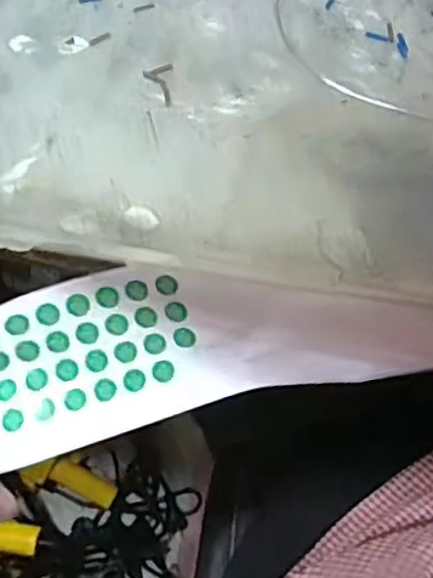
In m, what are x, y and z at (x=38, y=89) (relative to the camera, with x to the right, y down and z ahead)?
(-0.075, -0.085, 0.283)

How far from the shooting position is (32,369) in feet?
0.98

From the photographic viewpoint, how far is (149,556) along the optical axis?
1.01 metres

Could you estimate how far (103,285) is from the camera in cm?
29.0

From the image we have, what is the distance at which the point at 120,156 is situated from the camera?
0.26 metres

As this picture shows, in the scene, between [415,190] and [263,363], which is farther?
[263,363]

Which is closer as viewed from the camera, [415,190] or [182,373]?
[415,190]

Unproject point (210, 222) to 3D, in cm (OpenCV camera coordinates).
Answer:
(-0.2, -2.5, 24.4)

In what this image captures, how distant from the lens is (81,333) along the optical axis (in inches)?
11.66

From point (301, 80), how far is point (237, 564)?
1.272 feet

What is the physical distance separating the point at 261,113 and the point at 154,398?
0.13m

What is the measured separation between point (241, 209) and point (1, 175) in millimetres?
95

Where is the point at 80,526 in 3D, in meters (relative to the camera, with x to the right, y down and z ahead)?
(-0.190, 0.329, 1.013)

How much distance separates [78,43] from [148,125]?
0.200 feet

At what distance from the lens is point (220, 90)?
28.2 centimetres

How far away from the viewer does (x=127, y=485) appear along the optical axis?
102.8cm

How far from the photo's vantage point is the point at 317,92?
0.28m

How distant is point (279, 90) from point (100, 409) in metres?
0.16

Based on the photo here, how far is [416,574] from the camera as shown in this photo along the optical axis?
361mm
